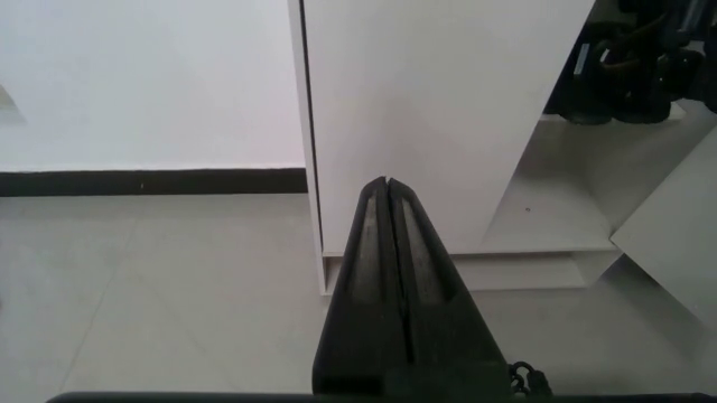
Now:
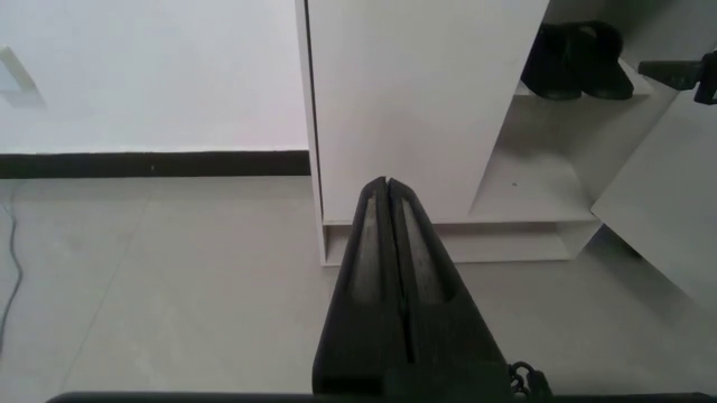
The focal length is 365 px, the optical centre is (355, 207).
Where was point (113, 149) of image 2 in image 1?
[100, 166]
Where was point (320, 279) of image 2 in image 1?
[319, 308]
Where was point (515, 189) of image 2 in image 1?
[530, 216]
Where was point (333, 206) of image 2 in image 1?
[332, 240]
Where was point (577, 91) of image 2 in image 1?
[607, 116]
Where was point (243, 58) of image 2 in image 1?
[237, 73]
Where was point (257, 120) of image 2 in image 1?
[252, 137]
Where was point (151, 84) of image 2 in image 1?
[138, 100]
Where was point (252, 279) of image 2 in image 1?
[246, 309]
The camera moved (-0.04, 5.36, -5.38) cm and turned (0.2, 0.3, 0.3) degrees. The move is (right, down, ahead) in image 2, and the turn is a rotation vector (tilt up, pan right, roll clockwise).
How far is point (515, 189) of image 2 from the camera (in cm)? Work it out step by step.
Match in image 1: (530, 216)
Lens distortion: small
With the camera's turn undone = (530, 216) rotated by (-0.2, -0.3, -0.3) degrees = (528, 216)
Parallax in y = 216 − 189 = 27 px
Pixels from centre = 216 − 207 = 9 px
Depth = (focal length × move down − pixels from centre × move ahead) ÷ parallax = (365 × 5.36 − 9 × (-5.38)) ÷ 27 = (1956.4 − (-48.42)) ÷ 27 = 2004.82 ÷ 27 = 74.3 cm
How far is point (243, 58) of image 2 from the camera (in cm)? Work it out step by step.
Match in image 1: (237, 73)
Lens distortion: small
With the camera's turn undone = (237, 73) rotated by (-0.2, -0.3, -0.3) degrees = (234, 75)
Parallax in y = 75 − 58 = 17 px
Pixels from centre = 75 − 207 = -132 px
Depth = (focal length × move down − pixels from centre × move ahead) ÷ parallax = (365 × 5.36 − (-132) × (-5.38)) ÷ 17 = (1956.4 − 710.16) ÷ 17 = 1246.24 ÷ 17 = 73.3 cm
